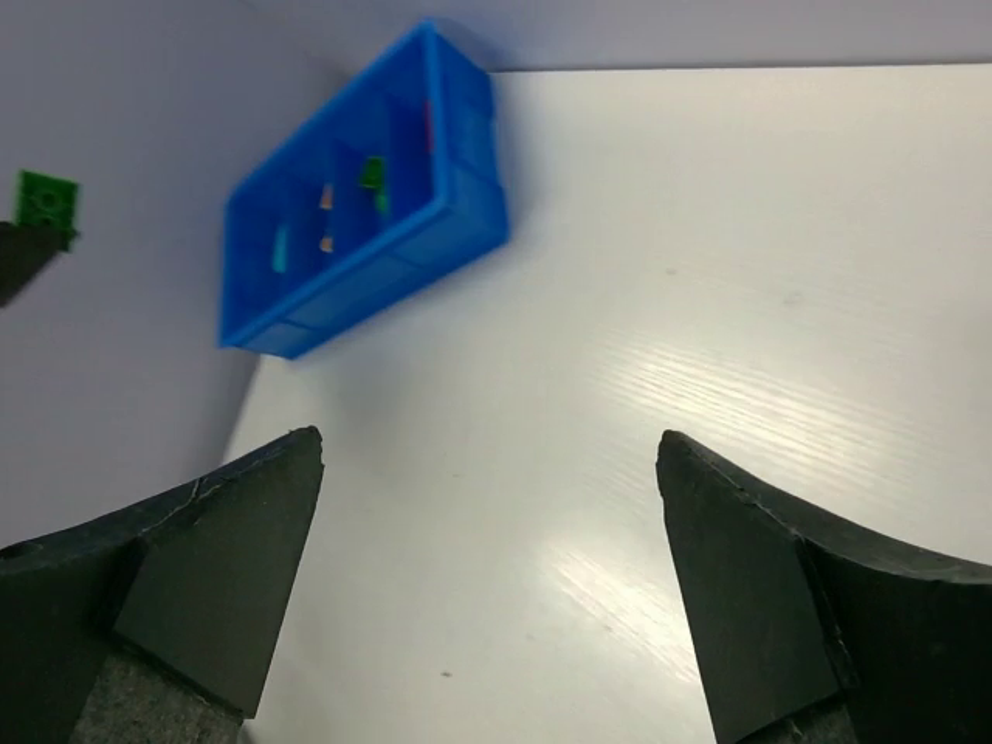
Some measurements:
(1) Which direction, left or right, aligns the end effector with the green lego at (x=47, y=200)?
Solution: Left
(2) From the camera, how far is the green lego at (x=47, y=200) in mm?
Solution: 395 mm
